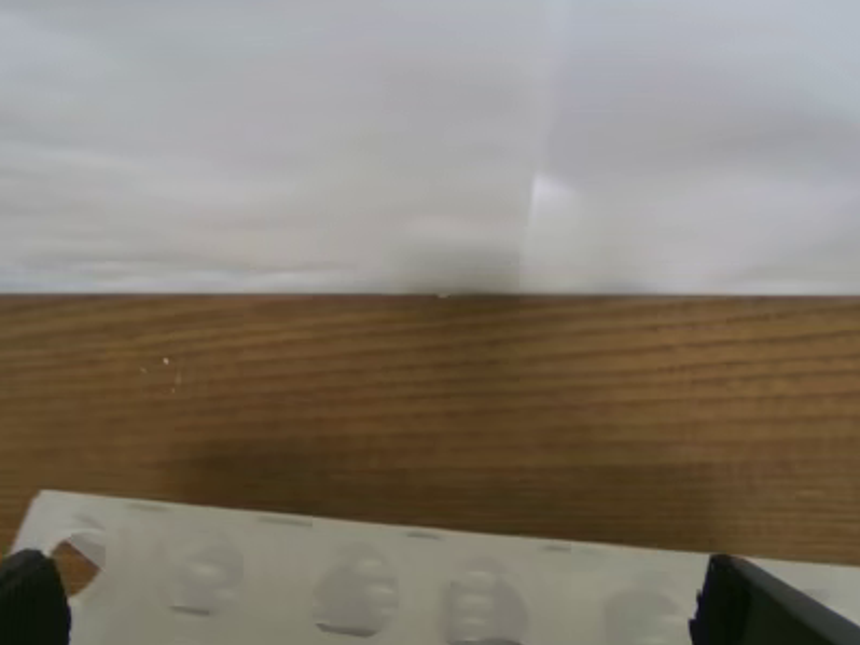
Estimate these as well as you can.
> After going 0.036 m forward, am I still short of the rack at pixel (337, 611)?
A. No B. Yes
A
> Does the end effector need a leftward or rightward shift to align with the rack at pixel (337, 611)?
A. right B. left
B
